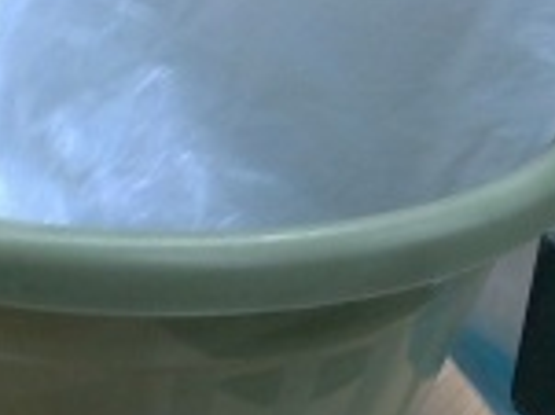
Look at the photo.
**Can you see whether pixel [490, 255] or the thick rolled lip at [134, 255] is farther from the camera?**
Pixel [490, 255]

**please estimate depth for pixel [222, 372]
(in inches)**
Approx. 5.4 in

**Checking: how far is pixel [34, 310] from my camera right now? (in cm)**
Approx. 12.0 cm

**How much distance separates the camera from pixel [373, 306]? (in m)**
Approx. 0.139 m

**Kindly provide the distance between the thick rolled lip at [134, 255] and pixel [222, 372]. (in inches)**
Approx. 1.4 in

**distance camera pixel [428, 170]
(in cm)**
Approx. 17.5 cm

